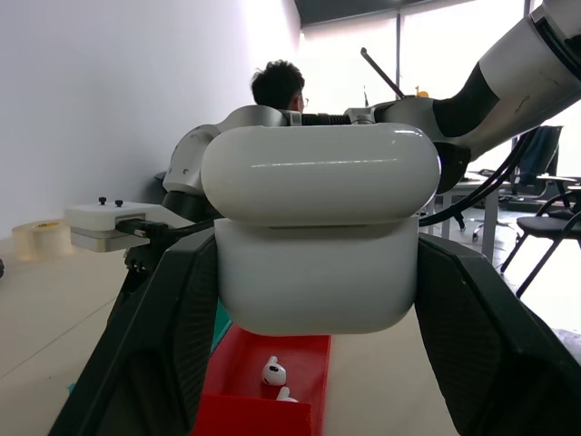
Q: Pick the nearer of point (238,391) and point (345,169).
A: point (345,169)
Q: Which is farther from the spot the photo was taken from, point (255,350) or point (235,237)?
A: point (255,350)
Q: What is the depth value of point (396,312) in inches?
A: 3.3 inches
